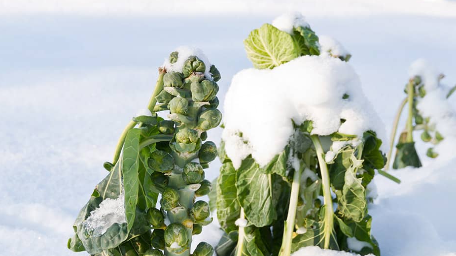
### Determine the length of the pale green stem at (x=325, y=192). In metres, please. Return JSON.
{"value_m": 0.18}

### Give me the range from the camera to the snow-covered plant at (x=150, y=227). In metres, please. Return JSON.
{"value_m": 1.18}

### Tell me the distance between the camera and the pale green stem at (x=325, y=192). In metres, please. Return JSON.
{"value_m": 1.37}

